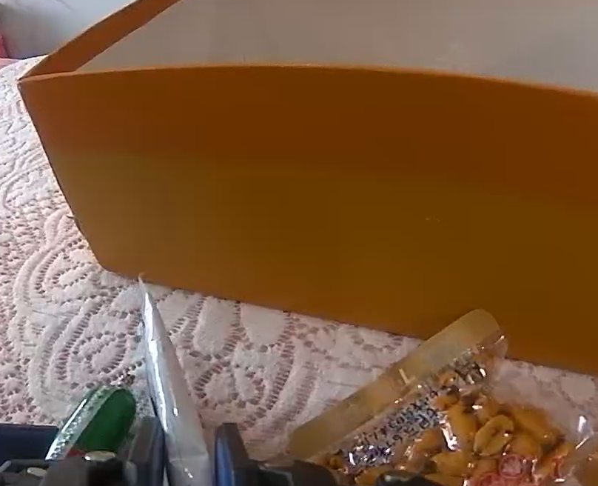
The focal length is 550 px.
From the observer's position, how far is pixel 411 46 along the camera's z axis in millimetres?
357

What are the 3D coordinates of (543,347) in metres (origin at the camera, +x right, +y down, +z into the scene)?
(0.100, 0.038, 0.205)

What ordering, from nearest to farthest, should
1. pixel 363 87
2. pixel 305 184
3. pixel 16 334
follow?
1. pixel 363 87
2. pixel 305 184
3. pixel 16 334

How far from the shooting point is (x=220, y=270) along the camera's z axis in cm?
24.6

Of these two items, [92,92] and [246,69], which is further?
[92,92]

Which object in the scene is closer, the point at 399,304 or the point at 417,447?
the point at 417,447

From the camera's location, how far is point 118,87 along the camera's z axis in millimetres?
194

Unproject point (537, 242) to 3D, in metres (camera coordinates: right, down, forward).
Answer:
(0.082, -0.002, 0.177)

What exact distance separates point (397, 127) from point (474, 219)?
0.041 metres

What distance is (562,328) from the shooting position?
19.5cm

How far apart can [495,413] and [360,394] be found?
5.1cm

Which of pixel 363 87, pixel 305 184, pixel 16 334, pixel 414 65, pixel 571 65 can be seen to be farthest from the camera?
pixel 414 65

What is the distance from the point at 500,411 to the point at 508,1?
25.9 centimetres

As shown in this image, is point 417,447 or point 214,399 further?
point 214,399

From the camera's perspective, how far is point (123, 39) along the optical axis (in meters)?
0.266

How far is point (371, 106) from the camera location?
0.549 feet

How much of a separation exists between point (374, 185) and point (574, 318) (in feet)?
0.300

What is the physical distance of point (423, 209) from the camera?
7.32 inches

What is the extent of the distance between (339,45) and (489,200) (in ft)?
0.781

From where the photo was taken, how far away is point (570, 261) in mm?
175

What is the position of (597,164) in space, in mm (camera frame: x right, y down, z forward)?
(91, -25, 150)

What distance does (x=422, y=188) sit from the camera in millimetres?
180

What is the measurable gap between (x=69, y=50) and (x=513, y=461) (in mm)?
247
